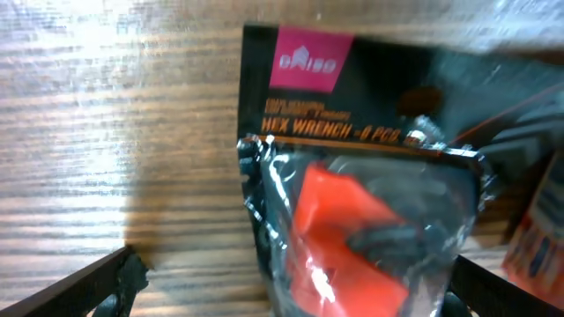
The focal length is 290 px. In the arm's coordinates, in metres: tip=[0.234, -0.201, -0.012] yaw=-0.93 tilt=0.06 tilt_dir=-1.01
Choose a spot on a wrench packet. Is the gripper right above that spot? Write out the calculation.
Wrench packet: at (326, 76)
Where the gripper would land: (278, 252)
Error right in the picture ≈ 0.011 m
Error up in the picture ≈ 0.060 m
Picture right, in the arm's axes = (cos(yaw), sin(yaw)) = (cos(-0.93), sin(-0.93)) = (0.598, -0.802)
Picture up, in the arm's axes = (-sin(yaw), cos(yaw)) = (0.802, 0.598)
Move = error right × picture right + error up × picture up = 0.011 × (0.598, -0.802) + 0.060 × (0.802, 0.598) = (0.055, 0.027) m
New position = tip + move = (0.234, -0.201) + (0.055, 0.027) = (0.289, -0.174) m
Distance to move = √(0.055² + 0.027²) = 0.061 m
Lined up (within 0.02 m)? 0.061 ≥ 0.02, so no
